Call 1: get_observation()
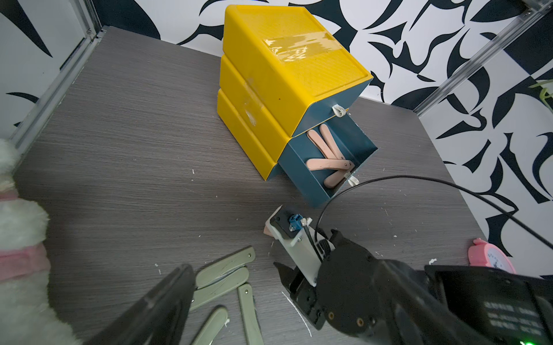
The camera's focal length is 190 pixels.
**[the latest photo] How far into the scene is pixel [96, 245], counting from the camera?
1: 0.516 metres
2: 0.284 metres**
2

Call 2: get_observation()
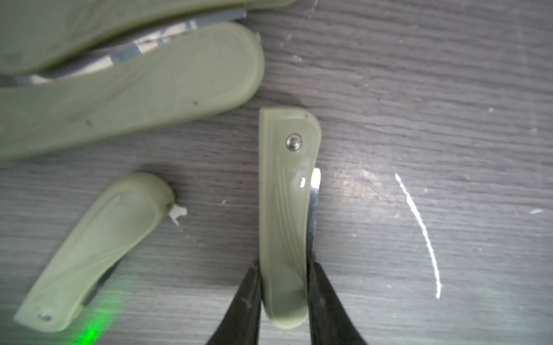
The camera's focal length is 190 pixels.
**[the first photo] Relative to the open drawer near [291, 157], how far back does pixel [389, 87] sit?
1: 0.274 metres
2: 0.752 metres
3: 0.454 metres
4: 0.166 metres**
3

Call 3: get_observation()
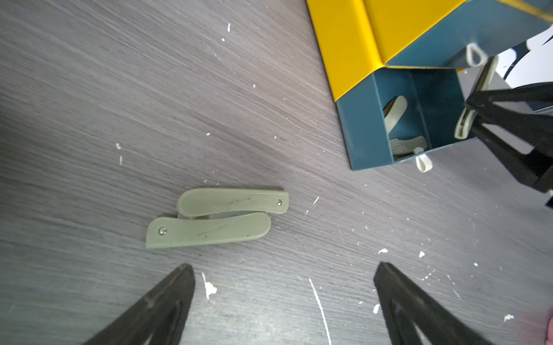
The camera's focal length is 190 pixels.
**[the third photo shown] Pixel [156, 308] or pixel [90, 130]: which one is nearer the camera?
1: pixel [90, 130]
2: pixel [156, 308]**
2

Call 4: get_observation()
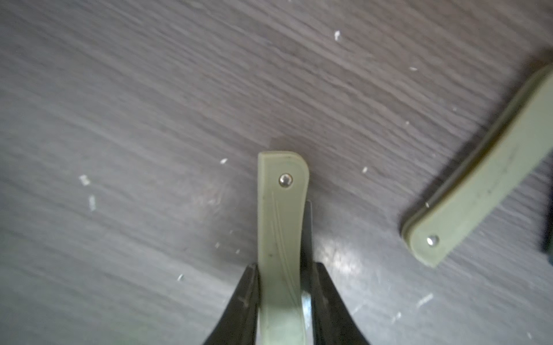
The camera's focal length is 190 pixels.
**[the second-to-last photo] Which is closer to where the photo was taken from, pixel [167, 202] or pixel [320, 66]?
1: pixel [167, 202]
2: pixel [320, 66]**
1

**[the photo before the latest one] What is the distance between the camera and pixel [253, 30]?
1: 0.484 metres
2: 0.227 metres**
2

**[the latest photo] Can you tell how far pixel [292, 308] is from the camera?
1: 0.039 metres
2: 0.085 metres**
2

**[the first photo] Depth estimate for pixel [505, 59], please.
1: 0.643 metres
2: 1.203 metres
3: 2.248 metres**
1

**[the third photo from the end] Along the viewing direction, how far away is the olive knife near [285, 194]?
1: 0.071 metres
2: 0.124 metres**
1

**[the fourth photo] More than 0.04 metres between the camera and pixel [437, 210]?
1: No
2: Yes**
2

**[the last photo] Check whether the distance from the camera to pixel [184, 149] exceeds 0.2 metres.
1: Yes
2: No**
2

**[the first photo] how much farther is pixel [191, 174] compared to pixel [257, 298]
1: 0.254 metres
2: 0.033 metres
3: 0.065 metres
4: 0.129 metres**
3

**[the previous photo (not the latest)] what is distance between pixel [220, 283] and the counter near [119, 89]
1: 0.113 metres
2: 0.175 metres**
2

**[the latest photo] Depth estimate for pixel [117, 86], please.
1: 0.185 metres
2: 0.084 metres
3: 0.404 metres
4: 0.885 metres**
2

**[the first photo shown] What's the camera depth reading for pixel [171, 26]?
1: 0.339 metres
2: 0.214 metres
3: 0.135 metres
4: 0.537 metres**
4

